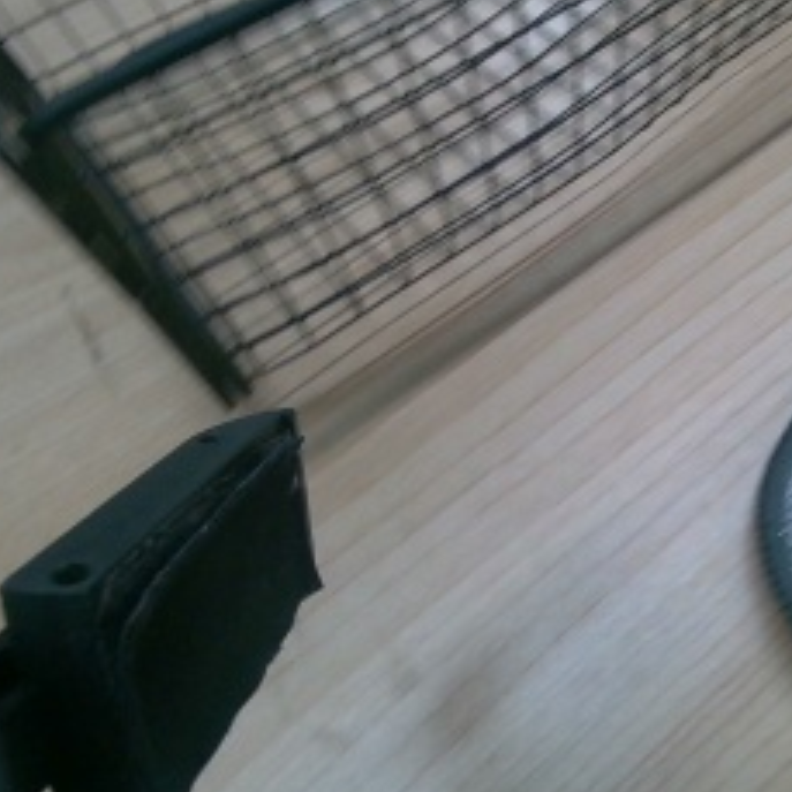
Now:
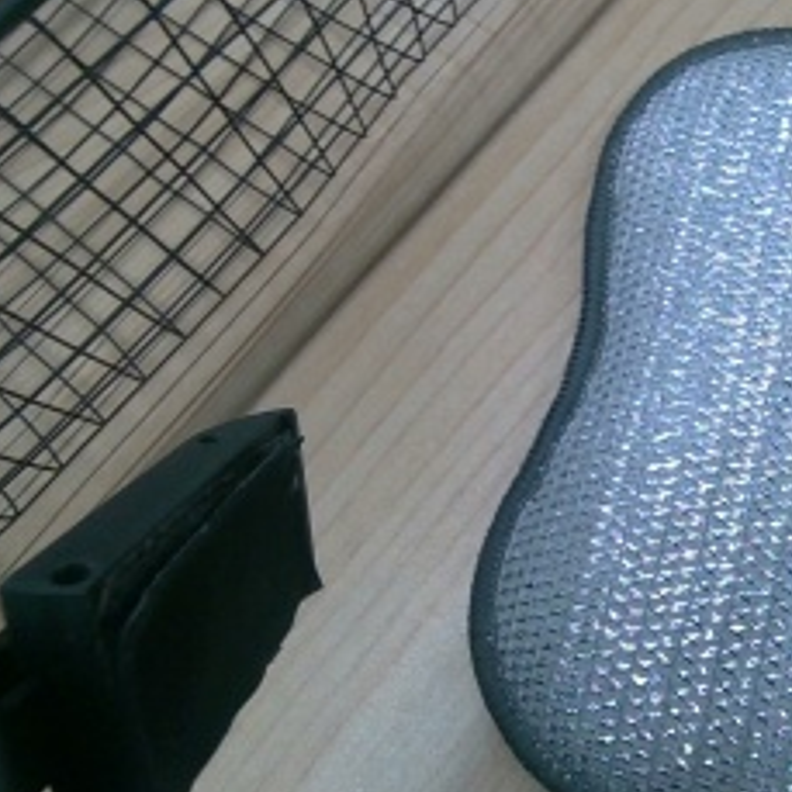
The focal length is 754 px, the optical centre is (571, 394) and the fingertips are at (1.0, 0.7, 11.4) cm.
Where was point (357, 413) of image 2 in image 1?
[642, 326]
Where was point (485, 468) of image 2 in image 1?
[768, 392]
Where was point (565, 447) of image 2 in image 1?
out of view
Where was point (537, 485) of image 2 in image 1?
out of view
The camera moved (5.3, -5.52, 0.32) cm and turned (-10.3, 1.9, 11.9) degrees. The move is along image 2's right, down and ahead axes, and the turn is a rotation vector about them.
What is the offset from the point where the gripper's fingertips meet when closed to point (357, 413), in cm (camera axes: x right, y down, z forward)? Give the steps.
Same point in image 1: (642, 326)
Lens distortion: small
Corrected for the turn = (642, 326) rotated by (10.3, -1.9, -11.9) degrees = (589, 176)
Parallax in y = 176 − 413 = -237 px
Pixels from centre = 176 − 394 = -218 px
Depth = (focal length × move down − pixels from centre × move ahead) / parallax = (754 × (-5.52) − (-218) × 0.32) / (-237) = (-4162.08 − (-69.76)) / (-237) = -4092.32 / (-237) = 17.3 cm
Right of the camera = (x − centre x) × depth / focal length = (357 − 571) × 17.3 / 754 = -4.9 cm
Down from the camera = (y − centre y) × depth / focal length = (413 − 394) × 17.3 / 754 = 0.4 cm
From the fingertips = (right, down, depth) − fingertips = (-4.9, 0.4, 17.3) − (1.0, 0.7, 11.4) = (-5.9, -0.3, 5.9) cm
Would closing now pinch that exact spot? no
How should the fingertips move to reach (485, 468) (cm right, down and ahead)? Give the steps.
Same point in image 1: (768, 392)
Lens distortion: small
Corrected for the turn = (768, 392) rotated by (10.3, -1.9, -11.9) degrees = (727, 217)
Parallax in y = 217 − 468 = -251 px
Pixels from centre = 217 − 394 = -177 px
Depth = (focal length × move down − pixels from centre × move ahead) / parallax = (754 × (-5.52) − (-177) × 0.32) / (-251) = (-4162.08 − (-56.64)) / (-251) = -4105.44 / (-251) = 16.4 cm
Right of the camera = (x − centre x) × depth / focal length = (485 − 571) × 16.4 / 754 = -1.9 cm
Down from the camera = (y − centre y) × depth / focal length = (468 − 394) × 16.4 / 754 = 1.6 cm
From the fingertips = (right, down, depth) − fingertips = (-1.9, 1.6, 16.4) − (1.0, 0.7, 11.4) = (-2.9, 0.9, 5.0) cm
Would closing now pinch that exact spot? no
